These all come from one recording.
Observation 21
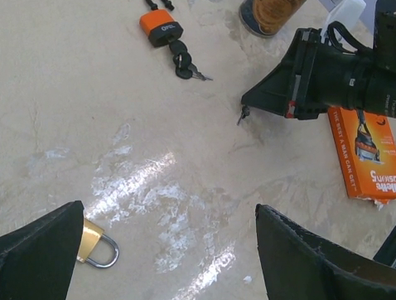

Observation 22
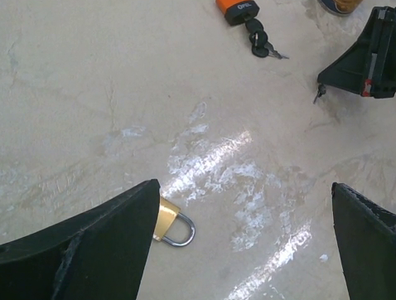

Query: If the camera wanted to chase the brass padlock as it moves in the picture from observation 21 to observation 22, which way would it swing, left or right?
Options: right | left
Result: right
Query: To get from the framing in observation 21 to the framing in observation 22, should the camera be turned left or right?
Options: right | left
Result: left
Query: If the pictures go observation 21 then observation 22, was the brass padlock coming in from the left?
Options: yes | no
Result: yes
